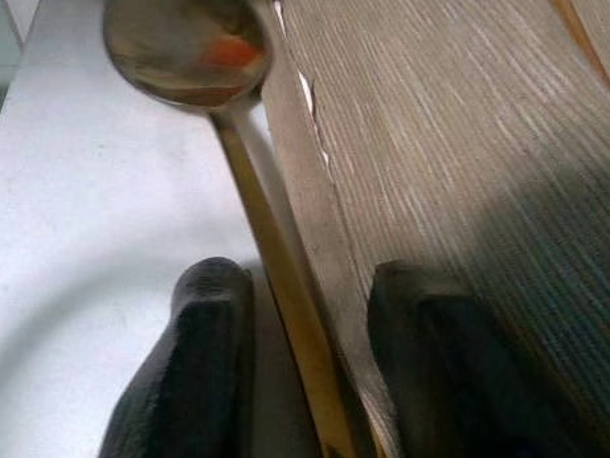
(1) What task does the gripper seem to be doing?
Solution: It seems to be picking up or putting down a long-handled spoon.
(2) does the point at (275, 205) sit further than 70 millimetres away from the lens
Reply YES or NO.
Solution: YES
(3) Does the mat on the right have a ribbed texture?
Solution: Yes, the mat has fine ribbed lines across it.
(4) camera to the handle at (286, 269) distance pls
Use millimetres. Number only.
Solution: 110
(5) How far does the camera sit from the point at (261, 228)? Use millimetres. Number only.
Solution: 116
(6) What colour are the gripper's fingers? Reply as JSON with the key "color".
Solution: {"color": "black"}
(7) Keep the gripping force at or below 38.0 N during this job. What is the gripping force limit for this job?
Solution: The gripping force limit is 38.0 N.
